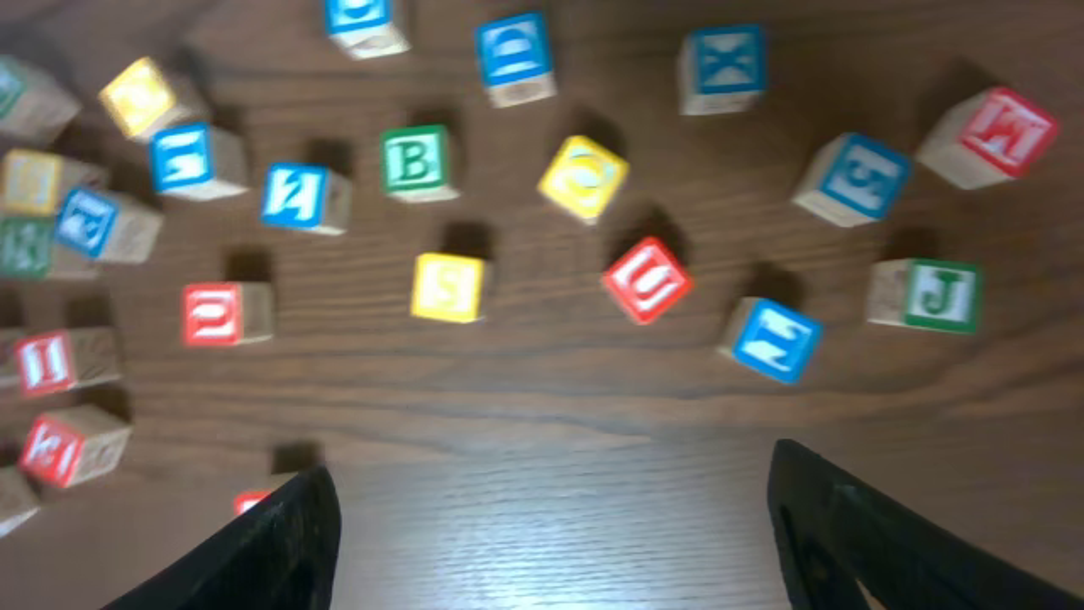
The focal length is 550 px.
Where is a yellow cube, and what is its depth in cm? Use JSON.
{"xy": [581, 183], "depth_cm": 25.4}
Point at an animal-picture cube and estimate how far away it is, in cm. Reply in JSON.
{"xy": [724, 58], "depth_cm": 24.5}
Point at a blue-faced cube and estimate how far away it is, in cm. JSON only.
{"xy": [852, 183], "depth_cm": 24.1}
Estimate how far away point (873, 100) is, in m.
0.269
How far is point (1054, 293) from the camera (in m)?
0.262
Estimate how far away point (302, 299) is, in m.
0.301
